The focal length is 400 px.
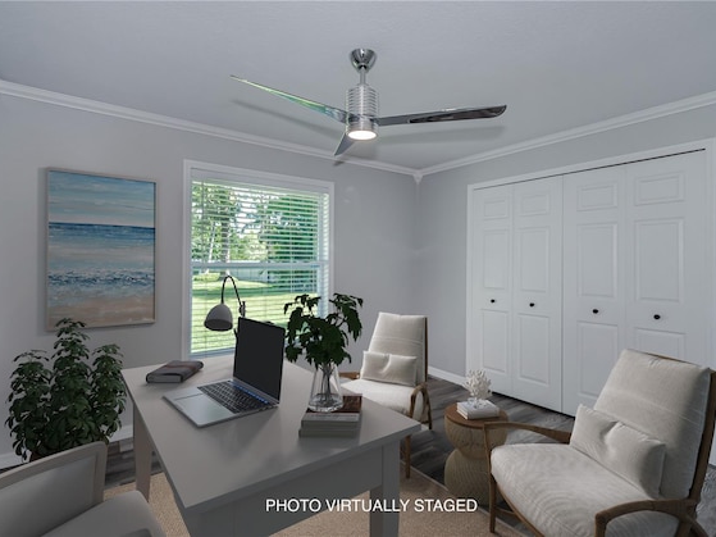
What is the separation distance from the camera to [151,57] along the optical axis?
2387 mm

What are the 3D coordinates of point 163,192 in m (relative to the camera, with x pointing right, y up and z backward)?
(-1.62, 0.63, -3.37)

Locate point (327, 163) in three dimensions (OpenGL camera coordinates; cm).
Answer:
(-33, 114, -434)

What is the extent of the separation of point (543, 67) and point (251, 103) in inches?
80.9

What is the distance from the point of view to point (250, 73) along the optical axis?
8.46 feet

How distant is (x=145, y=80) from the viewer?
269 cm

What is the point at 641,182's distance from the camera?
10.3 feet

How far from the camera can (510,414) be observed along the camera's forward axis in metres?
3.70

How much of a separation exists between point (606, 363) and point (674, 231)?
1212 mm

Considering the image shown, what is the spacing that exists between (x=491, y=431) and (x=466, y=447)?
29 centimetres

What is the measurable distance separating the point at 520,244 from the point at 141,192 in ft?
11.5

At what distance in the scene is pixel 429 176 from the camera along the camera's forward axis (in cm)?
501

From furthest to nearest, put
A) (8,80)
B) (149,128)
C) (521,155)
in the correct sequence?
(521,155) > (149,128) > (8,80)

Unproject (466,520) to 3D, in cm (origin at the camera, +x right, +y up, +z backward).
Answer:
(60, -139, -217)

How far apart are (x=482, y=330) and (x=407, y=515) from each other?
255 centimetres

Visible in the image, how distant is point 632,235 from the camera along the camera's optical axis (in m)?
3.19

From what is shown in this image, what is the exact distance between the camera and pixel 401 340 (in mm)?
3280

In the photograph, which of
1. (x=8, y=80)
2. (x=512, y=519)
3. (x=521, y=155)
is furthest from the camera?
(x=521, y=155)

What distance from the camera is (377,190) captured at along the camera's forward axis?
474cm

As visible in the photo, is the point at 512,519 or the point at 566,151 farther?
the point at 566,151

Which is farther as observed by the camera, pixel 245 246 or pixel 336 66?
pixel 245 246

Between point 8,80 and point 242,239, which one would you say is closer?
point 8,80

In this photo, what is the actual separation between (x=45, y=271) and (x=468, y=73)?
3.20m
